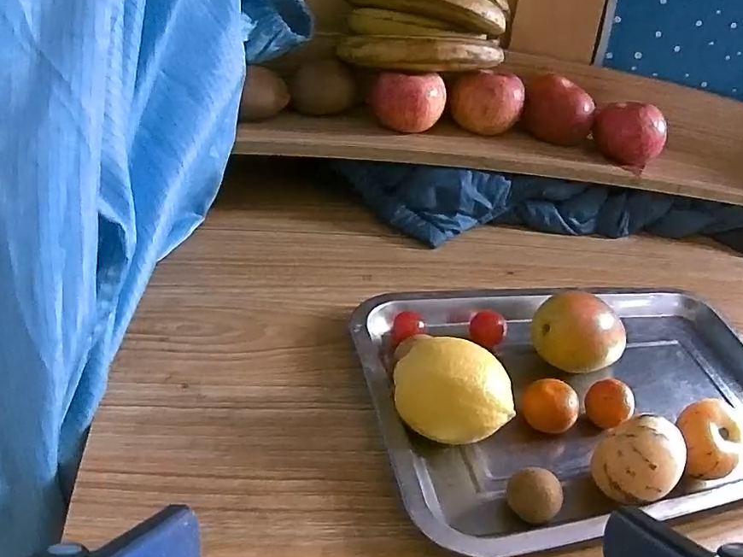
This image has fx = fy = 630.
[request] Moving sideways, through which edge could the small brown round fruit at [531, 491] leave the frame after the shorter trip: right or left? Return JSON.
[reply] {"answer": "right"}
[request] If the camera rolled a half turn around its lens axis, which side of the image would the yellow-orange round fruit at [640, 457] be on, left or right? Return JSON.
[reply] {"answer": "left"}
